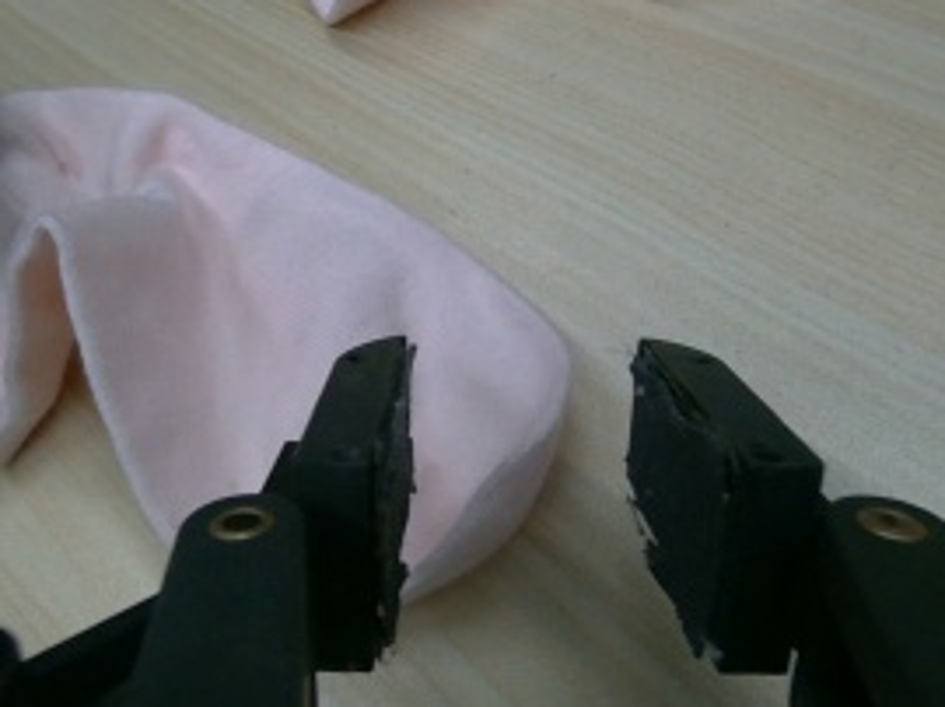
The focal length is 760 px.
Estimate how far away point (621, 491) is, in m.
0.13
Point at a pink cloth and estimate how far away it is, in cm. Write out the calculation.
Location: (162, 246)
Endpoints: (154, 526), (325, 173)
Apparent size = √((325 - 154)² + (526 - 173)²) = 392 px
Physical size ≈ 7.9 cm
Depth = focal length × physical size / apparent size = 760 × 7.9 / 392 = 15.3 cm
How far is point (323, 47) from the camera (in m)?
0.19
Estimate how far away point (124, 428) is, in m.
0.14
